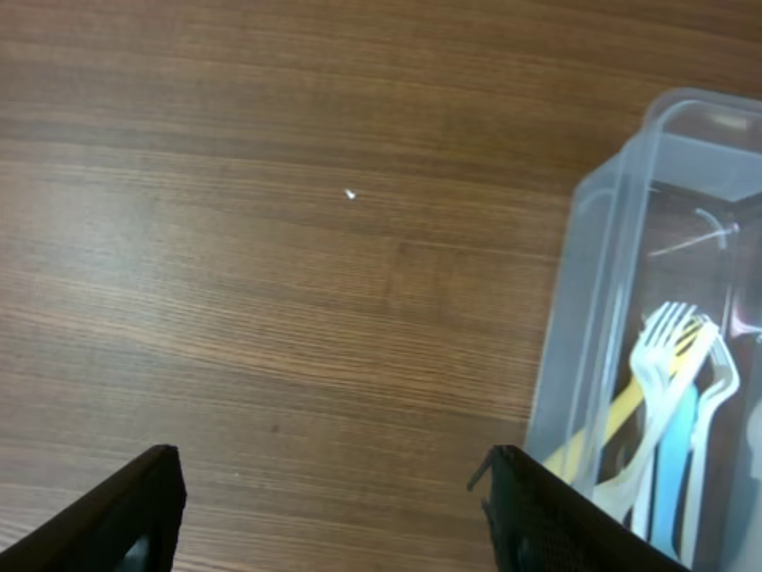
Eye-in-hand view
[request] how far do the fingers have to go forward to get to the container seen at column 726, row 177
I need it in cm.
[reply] 23.7 centimetres
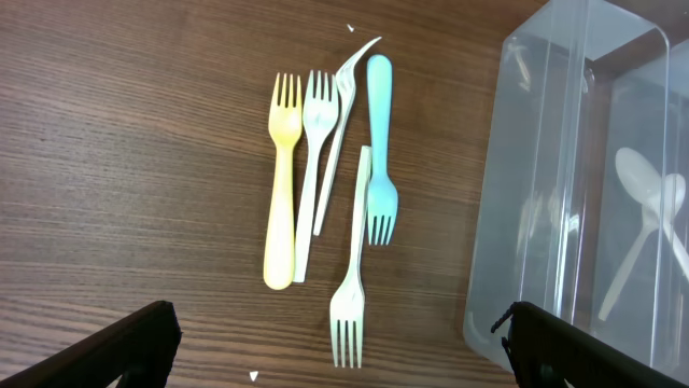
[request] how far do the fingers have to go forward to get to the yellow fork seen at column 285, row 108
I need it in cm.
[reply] 20.1 centimetres
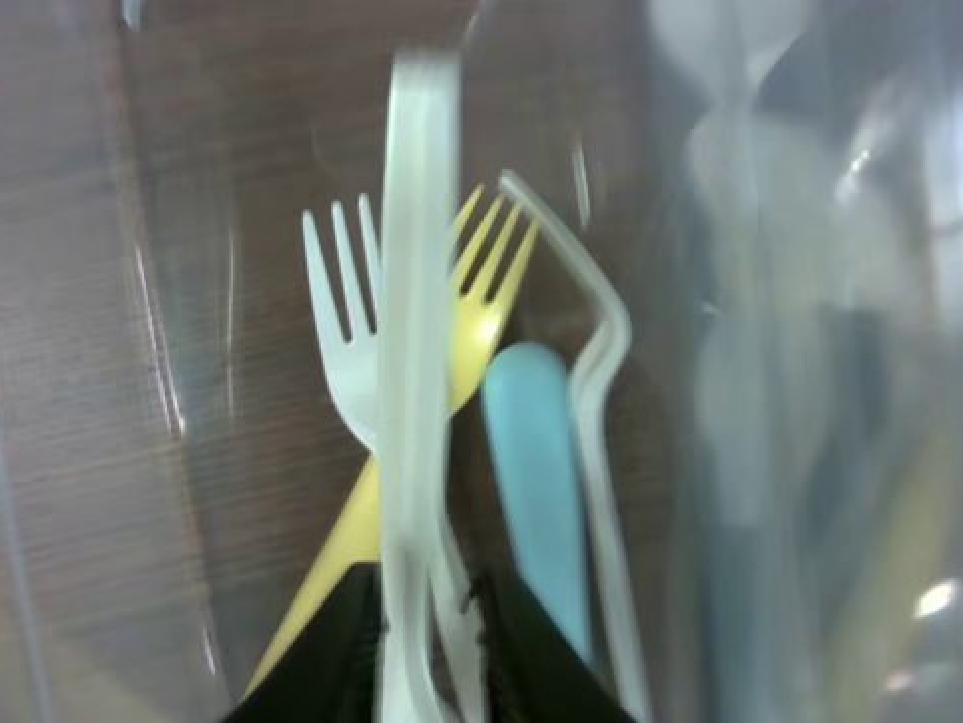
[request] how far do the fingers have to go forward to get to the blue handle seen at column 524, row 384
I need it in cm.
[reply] 7.0 centimetres
